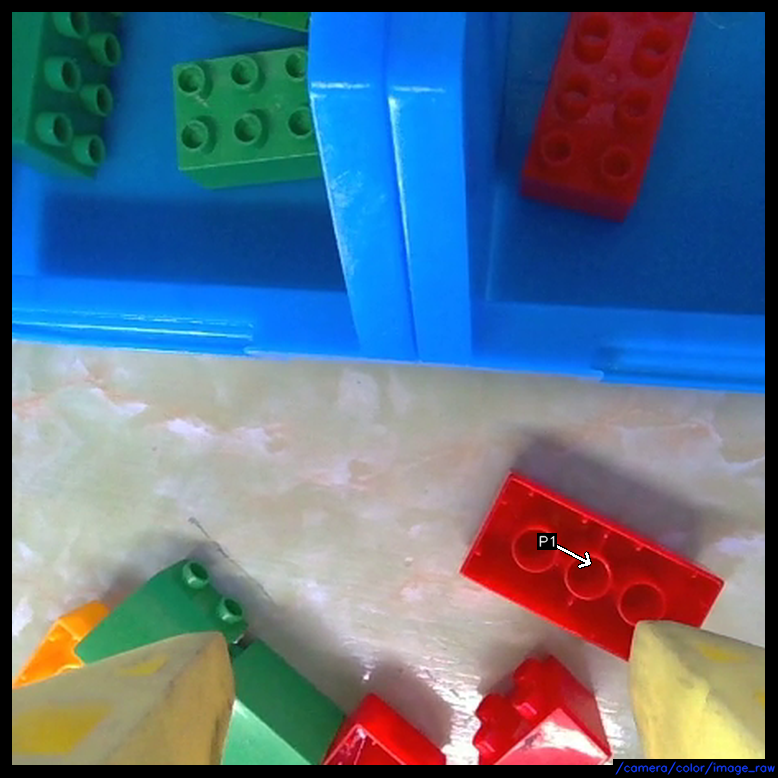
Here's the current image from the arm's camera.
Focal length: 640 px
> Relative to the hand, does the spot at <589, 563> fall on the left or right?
Hmm, right.
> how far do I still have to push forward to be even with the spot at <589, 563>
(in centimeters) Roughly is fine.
The spot at <589, 563>: 7 cm.
